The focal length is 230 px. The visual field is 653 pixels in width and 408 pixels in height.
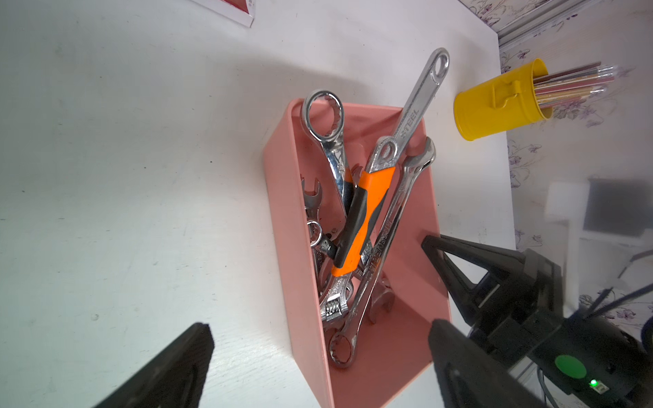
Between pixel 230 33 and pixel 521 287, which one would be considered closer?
pixel 521 287

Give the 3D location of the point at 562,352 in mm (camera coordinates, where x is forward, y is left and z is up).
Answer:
(174, -175, -103)

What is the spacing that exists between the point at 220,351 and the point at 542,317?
0.258 meters

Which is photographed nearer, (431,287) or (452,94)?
(431,287)

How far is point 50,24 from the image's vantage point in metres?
0.154

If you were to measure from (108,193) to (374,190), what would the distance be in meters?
0.200

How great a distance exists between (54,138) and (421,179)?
29.9cm

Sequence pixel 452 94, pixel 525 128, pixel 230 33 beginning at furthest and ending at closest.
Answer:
pixel 525 128
pixel 452 94
pixel 230 33

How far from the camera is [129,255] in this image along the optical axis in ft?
0.554

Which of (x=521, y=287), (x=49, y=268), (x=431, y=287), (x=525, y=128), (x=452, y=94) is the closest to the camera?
(x=49, y=268)

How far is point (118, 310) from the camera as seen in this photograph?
6.47 inches

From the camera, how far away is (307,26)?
0.270 metres

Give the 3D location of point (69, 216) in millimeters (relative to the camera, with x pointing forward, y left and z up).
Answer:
(153, 174, -8)

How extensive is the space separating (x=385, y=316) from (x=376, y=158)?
0.184 metres

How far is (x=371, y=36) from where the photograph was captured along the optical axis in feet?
1.080

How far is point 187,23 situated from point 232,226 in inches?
6.79

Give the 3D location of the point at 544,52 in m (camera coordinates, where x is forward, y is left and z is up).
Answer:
(0.604, -0.565, 0.369)

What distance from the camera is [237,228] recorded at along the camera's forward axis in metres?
0.211

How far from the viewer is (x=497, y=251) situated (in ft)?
0.704

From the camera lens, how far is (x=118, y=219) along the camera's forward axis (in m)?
0.167

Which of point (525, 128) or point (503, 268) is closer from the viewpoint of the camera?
point (503, 268)

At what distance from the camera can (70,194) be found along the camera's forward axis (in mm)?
154

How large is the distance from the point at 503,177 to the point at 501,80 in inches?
9.59
